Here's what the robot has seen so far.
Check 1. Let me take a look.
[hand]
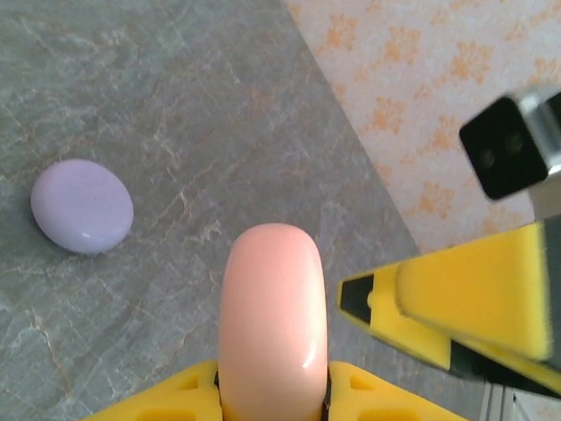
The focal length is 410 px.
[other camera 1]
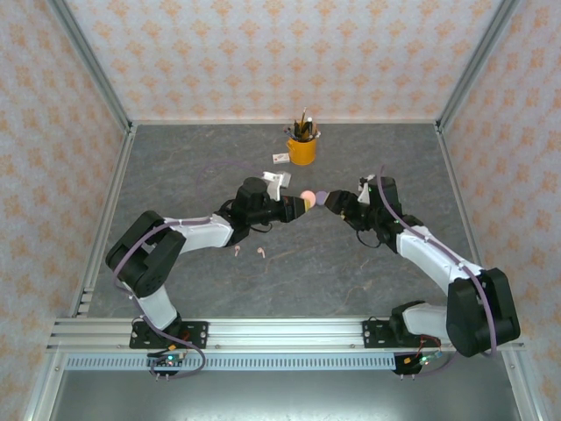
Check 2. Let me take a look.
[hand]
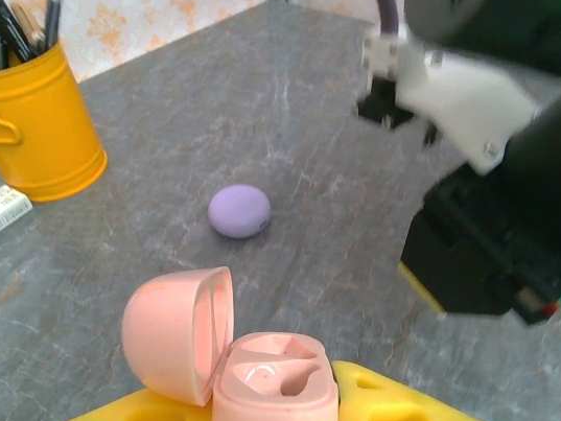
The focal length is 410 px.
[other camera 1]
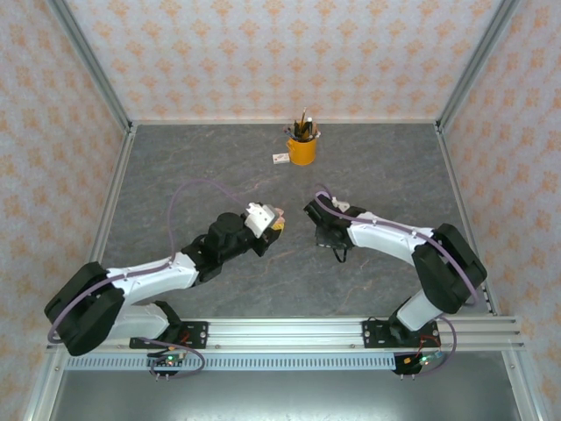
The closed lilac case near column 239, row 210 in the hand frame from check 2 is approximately 1.9 inches in width.
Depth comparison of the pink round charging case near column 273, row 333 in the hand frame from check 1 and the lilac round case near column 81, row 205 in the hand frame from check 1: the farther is the lilac round case.
